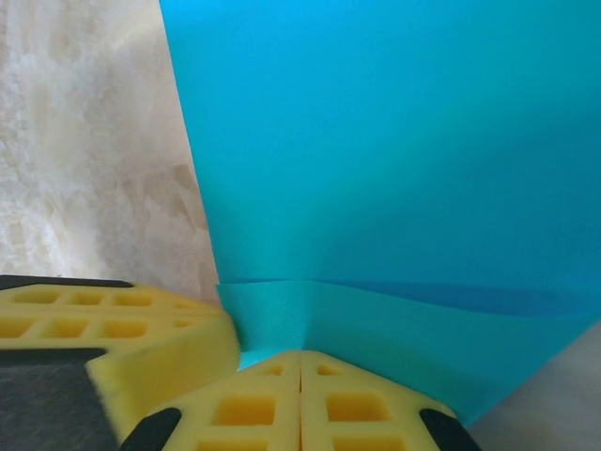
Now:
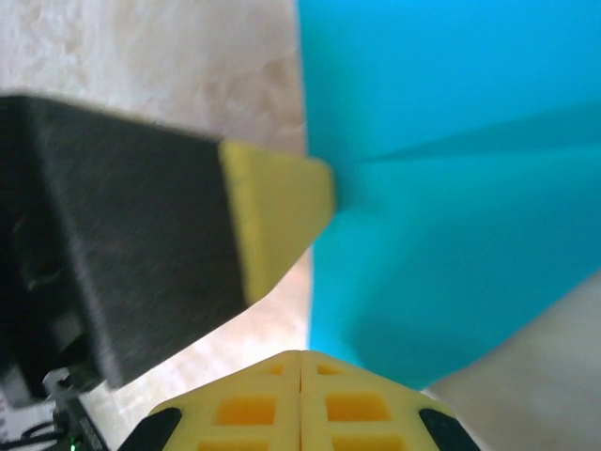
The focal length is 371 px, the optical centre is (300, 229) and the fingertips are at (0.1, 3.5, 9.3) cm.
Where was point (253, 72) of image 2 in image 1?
[163, 174]
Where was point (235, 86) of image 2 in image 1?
[150, 185]
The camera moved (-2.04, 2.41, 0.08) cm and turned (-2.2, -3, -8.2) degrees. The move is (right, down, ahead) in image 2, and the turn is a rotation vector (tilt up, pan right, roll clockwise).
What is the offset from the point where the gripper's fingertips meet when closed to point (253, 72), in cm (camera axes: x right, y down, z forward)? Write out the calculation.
Match in image 1: (163, 174)
Lens distortion: small
Corrected for the turn = (163, 174) rotated by (2.2, 3, 8.2) degrees = (194, 143)
Shift in y = 143 − 72 = 71 px
Pixels from centre = 143 − 229 = -86 px
Depth = (focal length × move down − pixels from centre × move ahead) ÷ shift = (371 × 2.41 − (-86) × 0.08) ÷ 71 = (894.11 − (-6.88)) ÷ 71 = 900.99 ÷ 71 = 12.7 cm
Right of the camera = (x − centre x) × depth ÷ focal length = (253 − 300) × 12.7 ÷ 371 = -1.6 cm
Down from the camera = (y − centre y) × depth ÷ focal length = (72 − 229) × 12.7 ÷ 371 = -5.4 cm
Offset = (right, down, depth) − fingertips = (-1.6, -5.4, 12.7) − (0.1, 3.5, 9.3) = (-1.7, -8.9, 3.4) cm
Between the fingers? no
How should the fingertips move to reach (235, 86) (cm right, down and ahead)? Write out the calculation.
Match in image 1: (150, 185)
Lens distortion: small
Corrected for the turn = (150, 185) rotated by (2.2, 3, 8.2) degrees = (180, 152)
Shift in y = 152 − 86 = 66 px
Pixels from centre = 152 − 229 = -77 px
Depth = (focal length × move down − pixels from centre × move ahead) ÷ shift = (371 × 2.41 − (-77) × 0.08) ÷ 66 = (894.11 − (-6.16)) ÷ 66 = 900.27 ÷ 66 = 13.6 cm
Right of the camera = (x − centre x) × depth ÷ focal length = (235 − 300) × 13.6 ÷ 371 = -2.4 cm
Down from the camera = (y − centre y) × depth ÷ focal length = (86 − 229) × 13.6 ÷ 371 = -5.2 cm
Offset = (right, down, depth) − fingertips = (-2.4, -5.2, 13.6) − (0.1, 3.5, 9.3) = (-2.5, -8.7, 4.3) cm
Between the fingers? no
